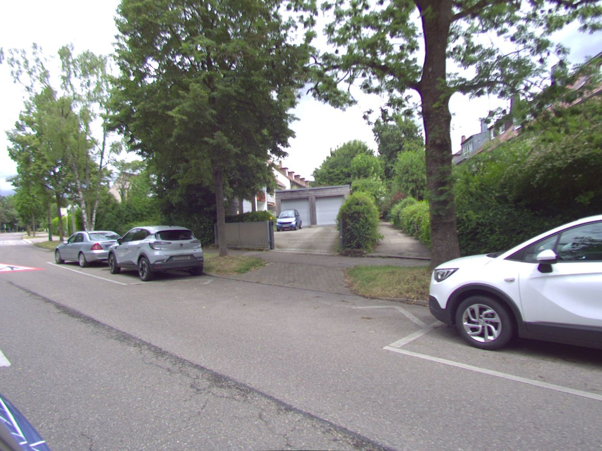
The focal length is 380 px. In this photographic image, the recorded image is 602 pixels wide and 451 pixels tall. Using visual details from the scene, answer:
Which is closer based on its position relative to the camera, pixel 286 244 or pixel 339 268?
pixel 339 268

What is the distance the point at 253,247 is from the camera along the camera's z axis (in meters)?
18.5

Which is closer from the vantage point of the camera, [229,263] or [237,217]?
[229,263]

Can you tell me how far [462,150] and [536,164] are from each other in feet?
141

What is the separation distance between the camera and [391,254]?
1349 cm

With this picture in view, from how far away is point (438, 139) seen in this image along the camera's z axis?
751 cm

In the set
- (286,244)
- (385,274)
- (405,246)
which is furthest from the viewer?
(286,244)

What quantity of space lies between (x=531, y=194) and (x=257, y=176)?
43.0 ft

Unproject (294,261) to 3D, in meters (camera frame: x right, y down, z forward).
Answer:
(-0.26, 1.32, 14.01)

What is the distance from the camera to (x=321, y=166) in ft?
143

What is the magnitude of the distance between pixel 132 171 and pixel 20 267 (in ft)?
64.6

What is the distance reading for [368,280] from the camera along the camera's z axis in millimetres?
8819

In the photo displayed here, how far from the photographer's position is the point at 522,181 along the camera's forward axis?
10.2 metres

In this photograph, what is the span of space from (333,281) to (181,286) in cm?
404

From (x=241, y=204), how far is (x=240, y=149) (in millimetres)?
13980

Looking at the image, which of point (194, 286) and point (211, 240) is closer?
point (194, 286)

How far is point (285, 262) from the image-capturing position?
13.8 meters

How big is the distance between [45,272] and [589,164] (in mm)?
17427

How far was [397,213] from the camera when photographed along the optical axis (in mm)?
28367

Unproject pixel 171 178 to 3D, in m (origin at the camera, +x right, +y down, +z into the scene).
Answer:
(-6.52, -2.30, 19.04)

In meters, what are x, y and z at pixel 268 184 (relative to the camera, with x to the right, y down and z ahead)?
(-1.70, -2.09, 19.75)

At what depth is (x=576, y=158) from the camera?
336 inches

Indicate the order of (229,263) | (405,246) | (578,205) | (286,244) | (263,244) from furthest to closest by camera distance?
(286,244) → (263,244) → (405,246) → (229,263) → (578,205)
